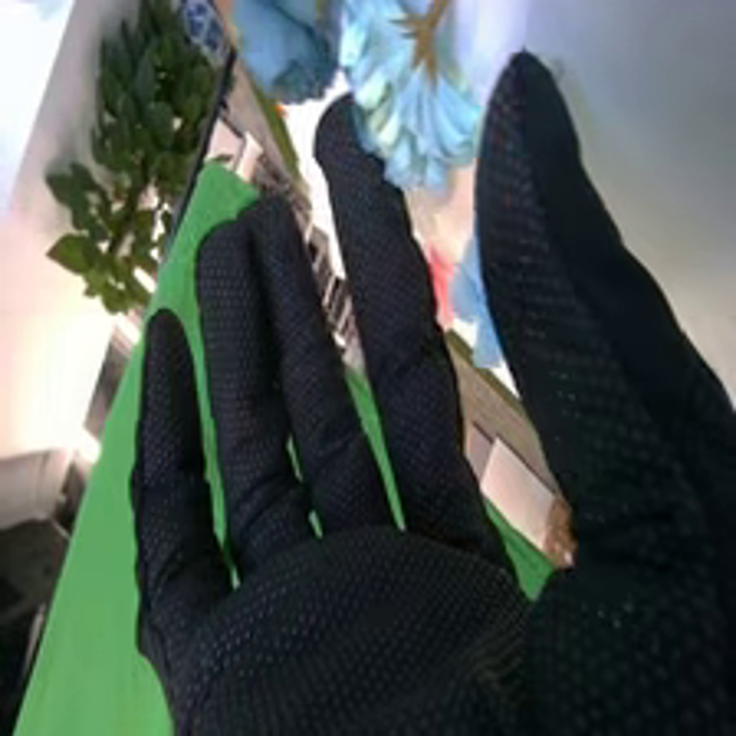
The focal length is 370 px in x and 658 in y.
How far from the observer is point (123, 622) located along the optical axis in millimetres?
907

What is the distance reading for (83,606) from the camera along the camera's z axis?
0.906 m

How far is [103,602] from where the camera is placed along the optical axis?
90.5 cm

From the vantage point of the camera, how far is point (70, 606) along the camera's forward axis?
0.907 meters

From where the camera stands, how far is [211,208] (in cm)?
83.6

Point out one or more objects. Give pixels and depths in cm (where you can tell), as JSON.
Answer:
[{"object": "green cloth", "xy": [116, 560], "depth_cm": 90.1}, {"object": "leafy plant", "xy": [139, 139]}, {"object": "light blue flower", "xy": [412, 100]}, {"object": "darker blue bloom", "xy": [287, 47]}]

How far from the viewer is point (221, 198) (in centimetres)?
83.4

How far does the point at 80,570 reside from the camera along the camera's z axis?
902 mm
